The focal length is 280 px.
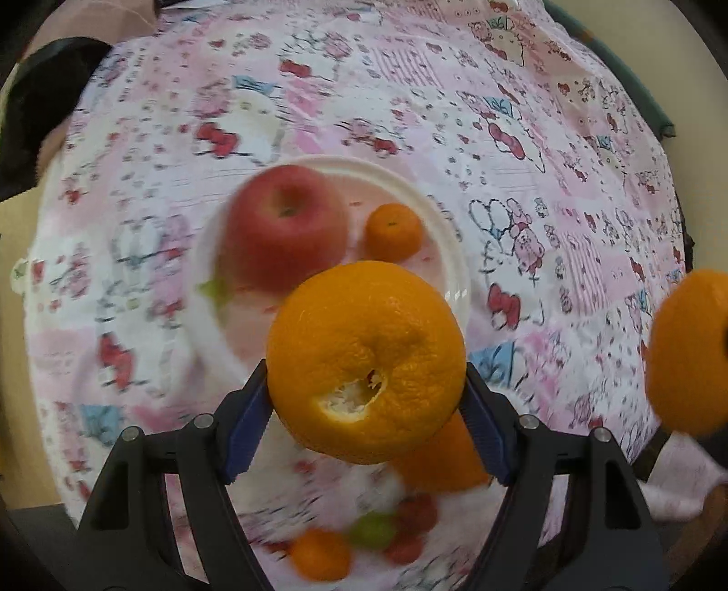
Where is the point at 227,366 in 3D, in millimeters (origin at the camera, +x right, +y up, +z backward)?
(-84, -45, -150)

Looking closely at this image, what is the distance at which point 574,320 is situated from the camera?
24.8 centimetres

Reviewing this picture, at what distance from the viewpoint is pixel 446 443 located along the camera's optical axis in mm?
133

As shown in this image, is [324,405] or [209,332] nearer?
[324,405]

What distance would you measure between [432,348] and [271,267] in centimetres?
9.8

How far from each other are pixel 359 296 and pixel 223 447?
0.064 meters

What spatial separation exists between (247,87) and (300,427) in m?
0.318

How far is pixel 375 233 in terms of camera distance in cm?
19.5

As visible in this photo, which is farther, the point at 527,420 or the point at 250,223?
the point at 250,223

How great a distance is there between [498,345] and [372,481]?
0.155m

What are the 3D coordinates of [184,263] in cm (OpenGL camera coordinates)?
(-13.3, 2.0, -17.5)

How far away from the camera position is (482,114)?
0.289 metres

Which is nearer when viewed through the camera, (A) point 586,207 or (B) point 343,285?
(B) point 343,285

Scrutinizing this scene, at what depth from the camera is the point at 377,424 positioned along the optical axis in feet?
0.270

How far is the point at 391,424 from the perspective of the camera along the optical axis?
8.2 centimetres

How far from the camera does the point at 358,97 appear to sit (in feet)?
0.858

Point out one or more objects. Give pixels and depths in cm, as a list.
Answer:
- white plate (448, 255): 21.4 cm
- torn navel (355, 395): 8.7 cm
- red apple (287, 227): 14.0 cm
- small mandarin (394, 232): 19.3 cm

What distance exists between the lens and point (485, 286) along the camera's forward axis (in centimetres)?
23.2
